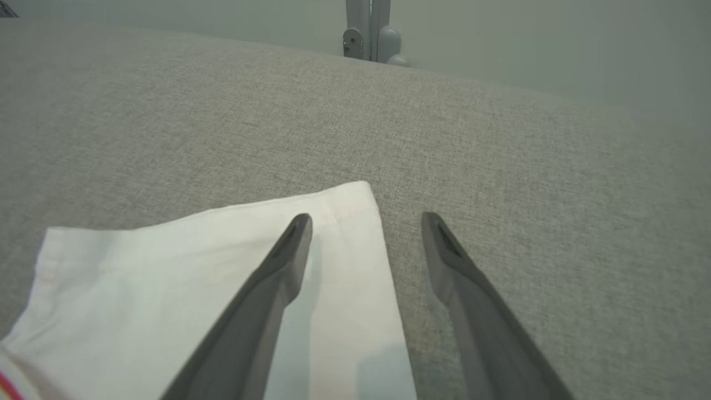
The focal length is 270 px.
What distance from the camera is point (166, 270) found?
0.387 ft

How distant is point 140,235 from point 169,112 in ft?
0.31

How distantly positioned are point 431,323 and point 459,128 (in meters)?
0.12

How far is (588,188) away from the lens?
150 mm

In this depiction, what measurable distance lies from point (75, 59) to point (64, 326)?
249 mm

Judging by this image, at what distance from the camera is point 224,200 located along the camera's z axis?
138 mm

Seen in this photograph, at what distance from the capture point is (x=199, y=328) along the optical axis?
0.11 metres

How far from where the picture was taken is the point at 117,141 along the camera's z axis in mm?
162

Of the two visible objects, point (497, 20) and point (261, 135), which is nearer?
point (261, 135)

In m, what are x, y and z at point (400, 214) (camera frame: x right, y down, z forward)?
(0.023, 0.008, 0.136)

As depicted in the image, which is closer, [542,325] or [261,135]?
[542,325]

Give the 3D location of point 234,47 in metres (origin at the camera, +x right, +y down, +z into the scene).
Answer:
(-0.104, -0.130, 0.232)

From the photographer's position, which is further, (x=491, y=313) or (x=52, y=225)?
(x=52, y=225)

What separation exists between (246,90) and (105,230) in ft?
0.41

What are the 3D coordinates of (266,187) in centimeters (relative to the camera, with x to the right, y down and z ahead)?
(-4.6, -0.6, 14.4)

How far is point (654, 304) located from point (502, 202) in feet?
0.25

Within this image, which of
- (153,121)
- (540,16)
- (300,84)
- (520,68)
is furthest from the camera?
(520,68)

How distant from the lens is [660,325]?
109 millimetres

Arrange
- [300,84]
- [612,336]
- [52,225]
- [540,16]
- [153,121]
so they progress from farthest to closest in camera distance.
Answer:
[540,16] → [300,84] → [153,121] → [52,225] → [612,336]

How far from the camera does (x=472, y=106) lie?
0.19m

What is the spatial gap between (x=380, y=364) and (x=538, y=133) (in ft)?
0.55

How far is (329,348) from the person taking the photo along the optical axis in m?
0.10

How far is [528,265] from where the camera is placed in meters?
0.12
